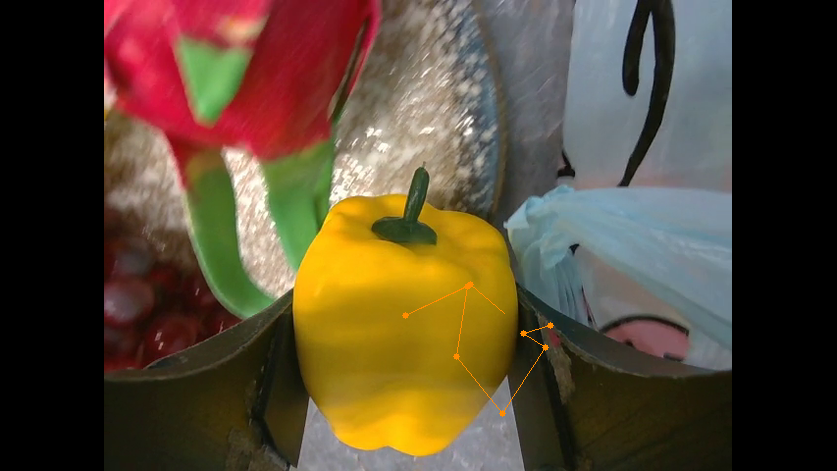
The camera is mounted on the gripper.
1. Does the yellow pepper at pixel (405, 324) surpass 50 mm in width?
Yes.
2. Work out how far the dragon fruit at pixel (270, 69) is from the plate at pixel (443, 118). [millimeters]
81 mm.
